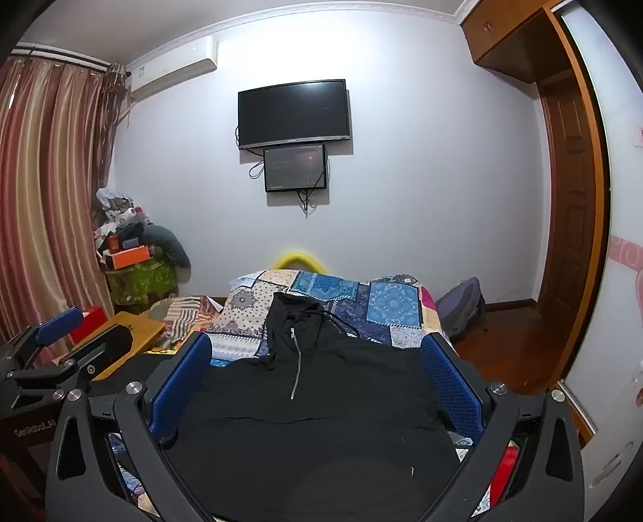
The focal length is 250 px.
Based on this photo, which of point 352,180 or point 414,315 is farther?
point 352,180

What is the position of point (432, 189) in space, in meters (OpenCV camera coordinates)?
(0.826, -0.521, 1.503)

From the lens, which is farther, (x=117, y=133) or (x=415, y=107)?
(x=117, y=133)

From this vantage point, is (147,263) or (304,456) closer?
(304,456)

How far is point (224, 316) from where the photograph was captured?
795 millimetres

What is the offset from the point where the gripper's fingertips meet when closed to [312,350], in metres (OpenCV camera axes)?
(-0.001, 0.162, 0.428)

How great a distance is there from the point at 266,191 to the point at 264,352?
1.15m

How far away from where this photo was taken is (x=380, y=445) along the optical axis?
0.889ft

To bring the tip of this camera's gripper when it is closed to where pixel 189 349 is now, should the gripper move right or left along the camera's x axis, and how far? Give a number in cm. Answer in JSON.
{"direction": "left", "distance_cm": 5.5}

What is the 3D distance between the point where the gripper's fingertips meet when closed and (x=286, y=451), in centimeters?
30.9

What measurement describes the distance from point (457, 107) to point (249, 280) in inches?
71.46

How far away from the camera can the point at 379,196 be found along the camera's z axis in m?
1.55

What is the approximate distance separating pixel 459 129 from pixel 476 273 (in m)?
1.11

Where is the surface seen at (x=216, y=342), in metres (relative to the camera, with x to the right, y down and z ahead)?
(-0.310, 0.247, 0.731)

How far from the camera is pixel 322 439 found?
1.039 ft

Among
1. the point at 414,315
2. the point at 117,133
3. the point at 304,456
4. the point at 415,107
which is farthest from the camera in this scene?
the point at 117,133

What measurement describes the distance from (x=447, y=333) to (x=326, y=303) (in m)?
1.02

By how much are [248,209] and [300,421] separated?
150.5 centimetres

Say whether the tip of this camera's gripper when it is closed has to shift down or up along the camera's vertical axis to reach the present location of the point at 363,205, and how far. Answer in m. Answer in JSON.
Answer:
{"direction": "up", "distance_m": 0.435}

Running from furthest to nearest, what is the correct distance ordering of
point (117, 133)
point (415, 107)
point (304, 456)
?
point (117, 133)
point (415, 107)
point (304, 456)

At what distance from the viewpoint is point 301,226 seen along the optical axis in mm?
1661

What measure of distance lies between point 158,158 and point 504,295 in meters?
3.12

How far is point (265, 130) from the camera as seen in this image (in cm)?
142.9

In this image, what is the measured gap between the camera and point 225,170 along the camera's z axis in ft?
5.20

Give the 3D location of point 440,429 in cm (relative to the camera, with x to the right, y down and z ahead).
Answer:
(19.2, 24.6, 27.4)

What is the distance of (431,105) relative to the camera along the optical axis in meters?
1.32

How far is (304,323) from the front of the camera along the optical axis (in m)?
0.62
